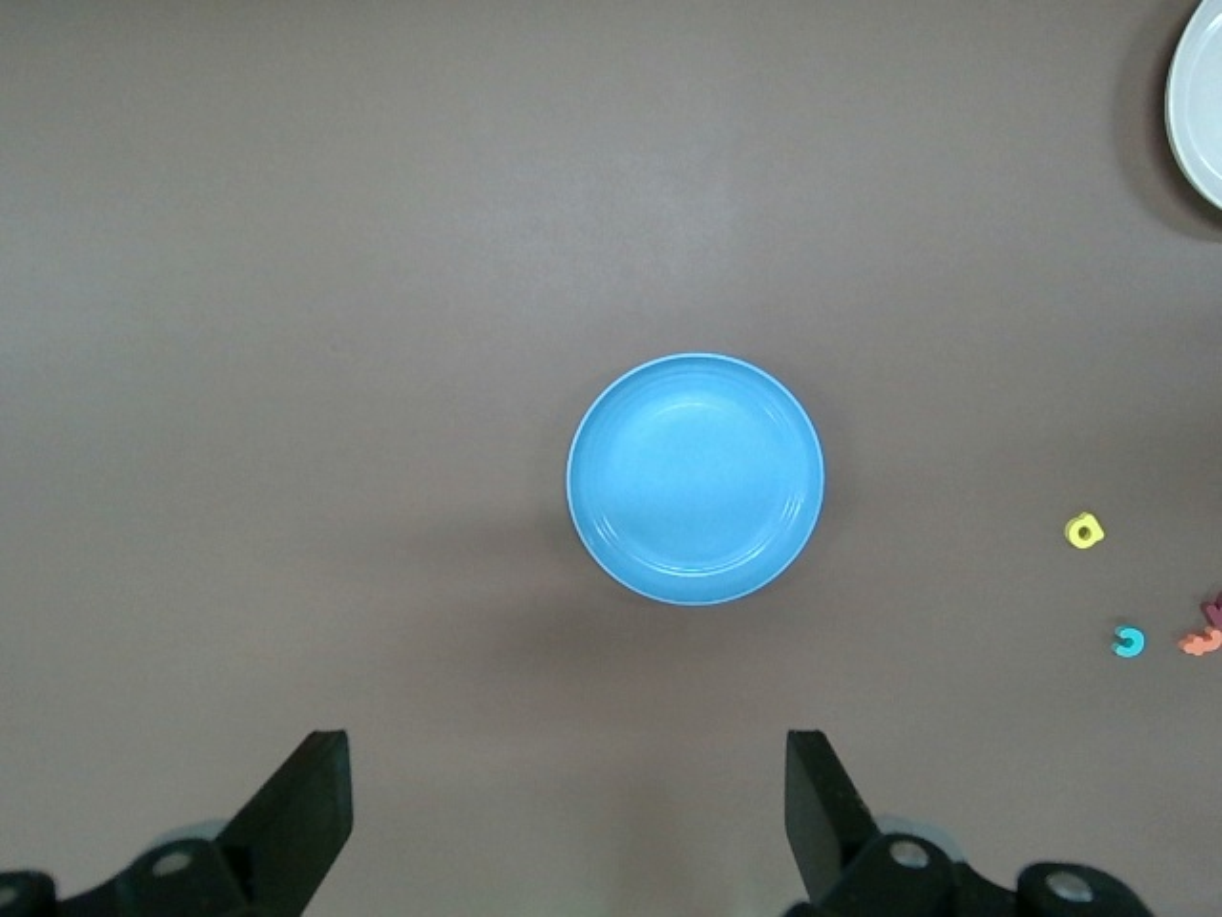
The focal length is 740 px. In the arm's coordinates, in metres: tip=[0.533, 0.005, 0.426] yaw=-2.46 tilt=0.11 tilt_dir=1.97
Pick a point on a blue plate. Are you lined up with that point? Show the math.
Blue plate: at (694, 457)
Spot straight below the gripper: (619, 442)
Error right in the picture ~ 0.058 m
Error up in the picture ~ -0.013 m
Picture right, in the arm's axes = (cos(yaw), sin(yaw)) = (cos(-2.46), sin(-2.46)) = (-0.777, -0.630)
Picture up, in the arm's axes = (-sin(yaw), cos(yaw)) = (0.630, -0.777)
Move = error right * picture right + error up * picture up = 0.058 * (-0.777, -0.630) + (-0.013) * (0.630, -0.777) = (-0.053, -0.026) m
Goal = tip + move = (0.533, 0.005) + (-0.053, -0.026) = (0.480, -0.021) m
Length of the move = sqrt((-0.053)**2 + (-0.026)**2) = 0.059 m
Lined up (within 0.02 m)? 0.059 >= 0.02, so no
